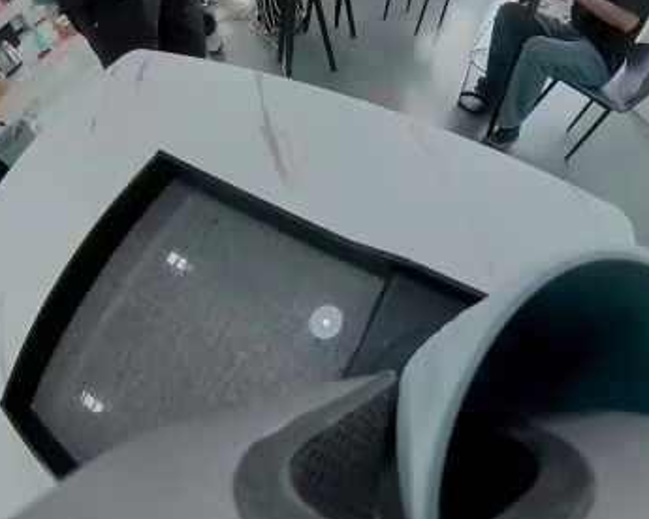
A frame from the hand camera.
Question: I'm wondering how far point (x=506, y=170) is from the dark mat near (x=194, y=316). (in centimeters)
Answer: about 29.0cm

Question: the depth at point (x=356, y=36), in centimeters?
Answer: about 161.0cm

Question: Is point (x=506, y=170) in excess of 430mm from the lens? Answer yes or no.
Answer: no

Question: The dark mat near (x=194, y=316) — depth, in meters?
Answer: about 0.188m

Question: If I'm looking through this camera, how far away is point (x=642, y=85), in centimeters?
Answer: about 61.6cm

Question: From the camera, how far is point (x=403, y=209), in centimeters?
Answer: about 21.6cm

